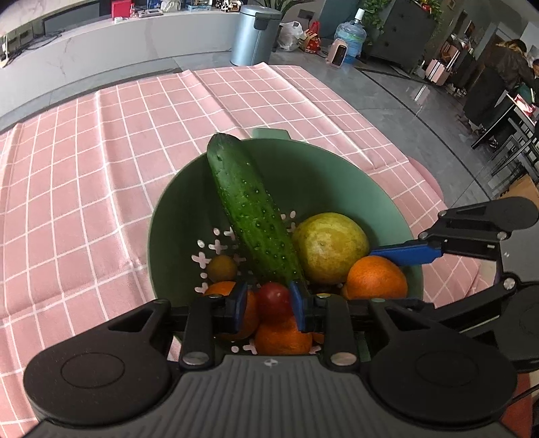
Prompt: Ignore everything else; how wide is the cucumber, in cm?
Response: 3.3 cm.

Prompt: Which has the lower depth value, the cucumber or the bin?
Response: The cucumber.

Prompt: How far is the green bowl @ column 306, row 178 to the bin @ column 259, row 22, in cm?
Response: 133.1 cm.

